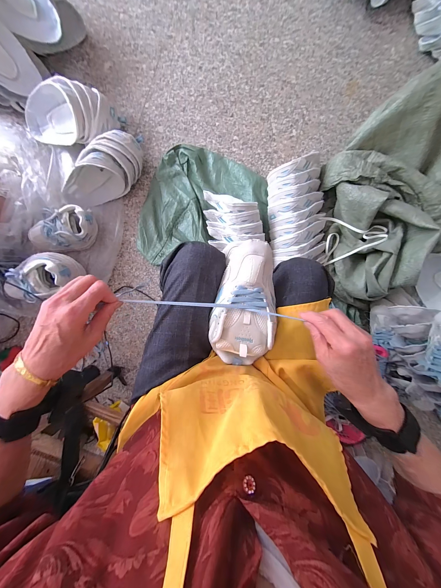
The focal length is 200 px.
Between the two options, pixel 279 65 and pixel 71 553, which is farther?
pixel 279 65

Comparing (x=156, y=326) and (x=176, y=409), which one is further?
(x=156, y=326)

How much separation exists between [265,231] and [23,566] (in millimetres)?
876

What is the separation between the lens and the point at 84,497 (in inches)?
7.50

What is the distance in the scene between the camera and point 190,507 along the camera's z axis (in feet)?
0.534

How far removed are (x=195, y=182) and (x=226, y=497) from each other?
0.870 meters

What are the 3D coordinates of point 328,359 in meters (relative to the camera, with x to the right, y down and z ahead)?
(0.157, 0.096, 0.291)

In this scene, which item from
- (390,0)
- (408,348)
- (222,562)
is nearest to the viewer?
(222,562)

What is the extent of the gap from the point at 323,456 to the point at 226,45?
1.276 metres

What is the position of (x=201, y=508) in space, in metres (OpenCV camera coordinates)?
(-0.016, 0.185, 0.173)

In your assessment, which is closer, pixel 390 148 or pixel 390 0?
pixel 390 148

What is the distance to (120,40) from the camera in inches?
30.86

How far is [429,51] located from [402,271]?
2.808 ft

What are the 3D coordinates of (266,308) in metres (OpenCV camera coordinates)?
(0.079, 0.025, 0.345)

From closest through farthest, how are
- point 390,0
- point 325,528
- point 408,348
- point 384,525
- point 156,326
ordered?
1. point 325,528
2. point 384,525
3. point 156,326
4. point 408,348
5. point 390,0

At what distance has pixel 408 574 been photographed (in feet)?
0.554

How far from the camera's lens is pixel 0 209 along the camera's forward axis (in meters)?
0.753

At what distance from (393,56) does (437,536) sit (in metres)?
1.352

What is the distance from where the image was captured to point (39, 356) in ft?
0.761

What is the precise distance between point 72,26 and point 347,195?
117.5 centimetres

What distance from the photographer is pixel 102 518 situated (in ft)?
0.575

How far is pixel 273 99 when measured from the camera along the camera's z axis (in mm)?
783

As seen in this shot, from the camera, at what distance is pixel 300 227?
2.170 ft
